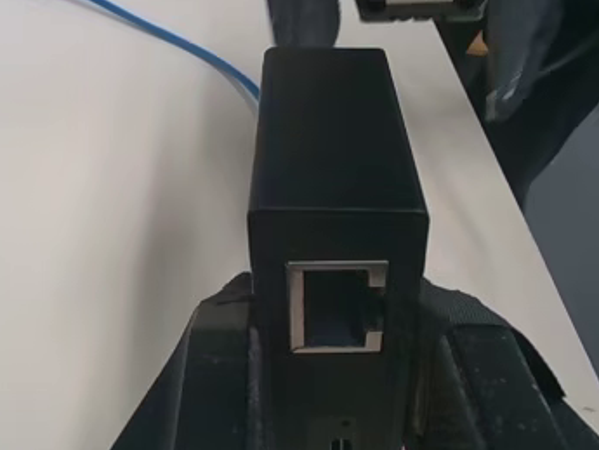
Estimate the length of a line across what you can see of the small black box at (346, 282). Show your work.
Physical size ≈ 1.9 cm
Edge pixels: (254, 282), (419, 282)
Apparent size = 419 - 254 = 165 px
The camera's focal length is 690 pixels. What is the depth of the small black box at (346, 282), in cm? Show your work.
Distance = focal length · physical size / apparent size = 690 · 1.9 / 165 = 7.9 cm
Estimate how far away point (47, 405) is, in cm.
20.3
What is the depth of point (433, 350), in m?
0.079
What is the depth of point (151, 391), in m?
0.071
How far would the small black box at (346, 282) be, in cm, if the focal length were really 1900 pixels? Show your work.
Distance = focal length · physical size / apparent size = 1900 · 1.9 / 165 = 21.9 cm
